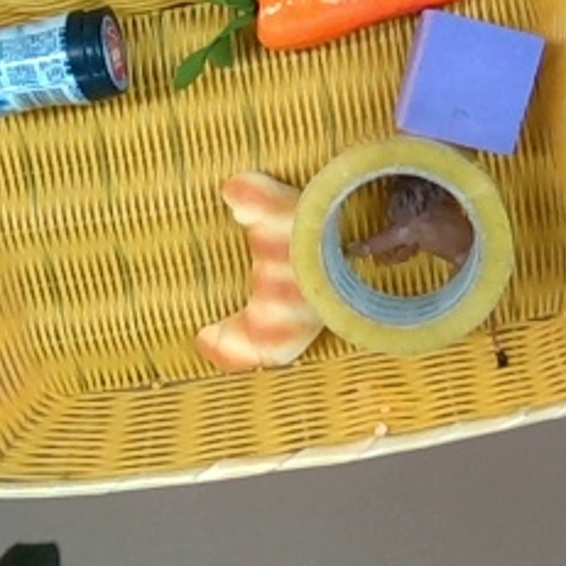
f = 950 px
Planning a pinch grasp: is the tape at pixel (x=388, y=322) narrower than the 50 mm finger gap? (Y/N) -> N.
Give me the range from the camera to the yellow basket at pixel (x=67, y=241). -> Around 558 mm.
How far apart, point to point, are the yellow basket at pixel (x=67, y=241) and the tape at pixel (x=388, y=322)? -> Around 207 mm.
